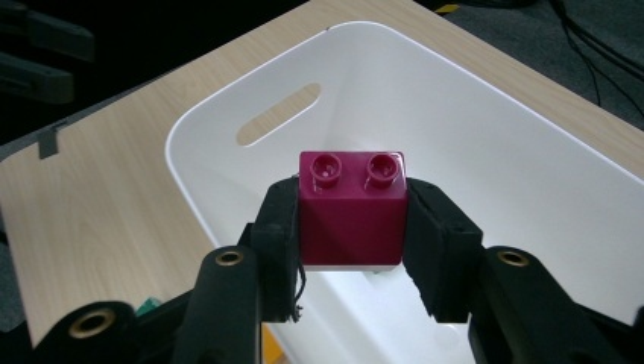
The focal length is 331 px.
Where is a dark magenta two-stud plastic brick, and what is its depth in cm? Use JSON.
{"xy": [350, 208], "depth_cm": 9.2}
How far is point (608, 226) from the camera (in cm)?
18.5
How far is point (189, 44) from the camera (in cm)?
61.3
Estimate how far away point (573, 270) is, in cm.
21.8
